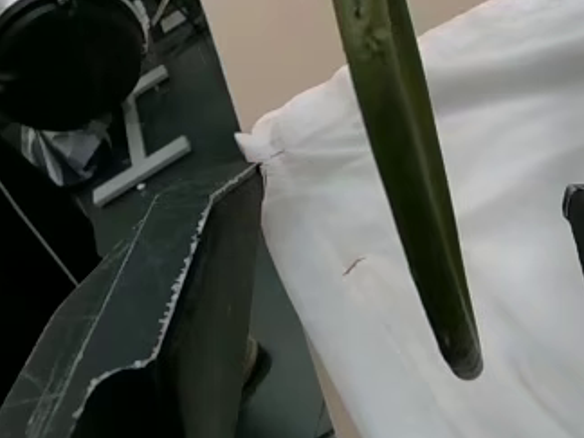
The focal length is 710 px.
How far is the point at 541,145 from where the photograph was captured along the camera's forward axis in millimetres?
312

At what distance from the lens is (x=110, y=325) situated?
0.065m

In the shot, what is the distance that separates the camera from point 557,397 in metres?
0.244

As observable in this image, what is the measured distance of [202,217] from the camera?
7.7 cm

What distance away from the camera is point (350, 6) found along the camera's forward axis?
0.255 ft

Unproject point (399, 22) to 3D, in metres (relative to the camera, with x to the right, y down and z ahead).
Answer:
(0.012, -0.023, 0.080)

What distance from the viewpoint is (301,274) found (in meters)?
0.324

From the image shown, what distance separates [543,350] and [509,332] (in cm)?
1.5

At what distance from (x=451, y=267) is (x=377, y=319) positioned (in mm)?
216

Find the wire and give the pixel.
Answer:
(381,80)

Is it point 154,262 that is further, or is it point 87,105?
point 87,105

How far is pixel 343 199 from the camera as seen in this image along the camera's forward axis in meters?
0.344

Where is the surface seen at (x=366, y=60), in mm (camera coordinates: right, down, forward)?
(8, -17, 77)

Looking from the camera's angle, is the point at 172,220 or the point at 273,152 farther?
the point at 273,152

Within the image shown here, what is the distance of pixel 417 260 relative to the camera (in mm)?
82

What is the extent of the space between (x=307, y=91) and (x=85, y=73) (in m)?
0.143

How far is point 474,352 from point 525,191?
0.226 m

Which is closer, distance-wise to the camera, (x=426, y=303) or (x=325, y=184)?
(x=426, y=303)
